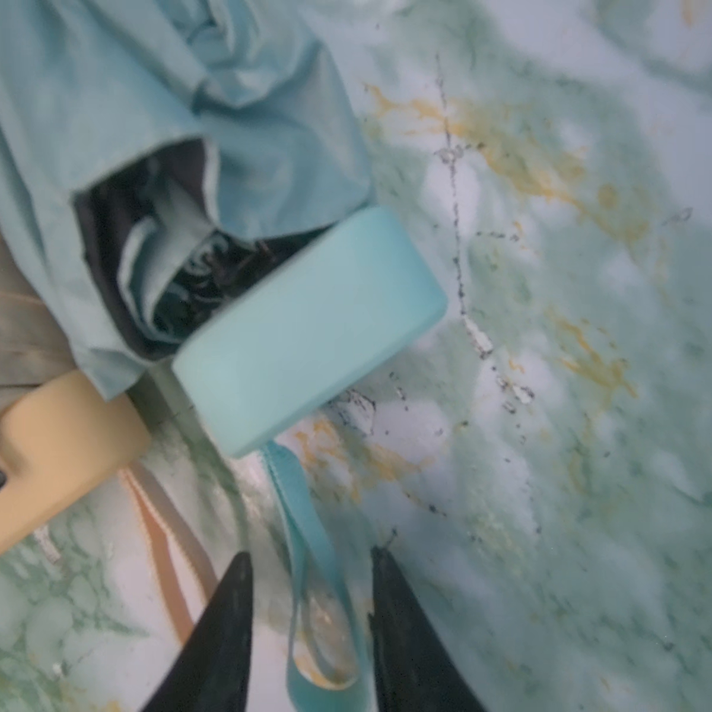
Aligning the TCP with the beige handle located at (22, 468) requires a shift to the left.
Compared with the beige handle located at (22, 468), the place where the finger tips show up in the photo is lower.
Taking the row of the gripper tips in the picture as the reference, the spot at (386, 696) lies below it.
